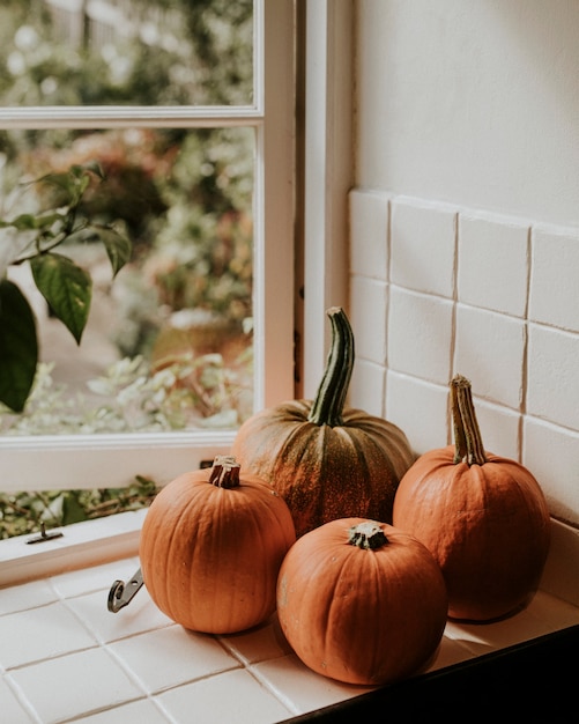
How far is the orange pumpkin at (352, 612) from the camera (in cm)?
96.5
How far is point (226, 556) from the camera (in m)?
1.054
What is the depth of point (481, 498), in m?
1.064
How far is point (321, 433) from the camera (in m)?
1.172
